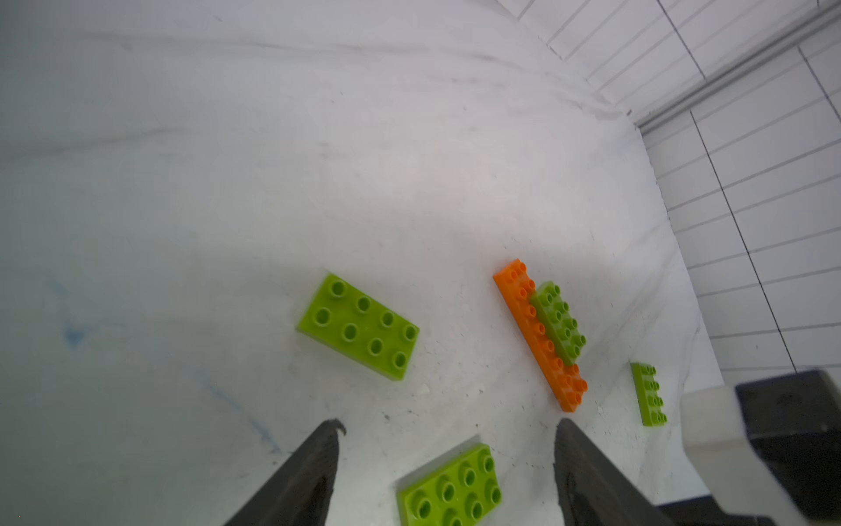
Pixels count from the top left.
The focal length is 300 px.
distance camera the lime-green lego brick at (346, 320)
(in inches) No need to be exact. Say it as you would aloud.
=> Six inches.
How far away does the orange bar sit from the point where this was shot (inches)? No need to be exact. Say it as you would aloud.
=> Ten inches.
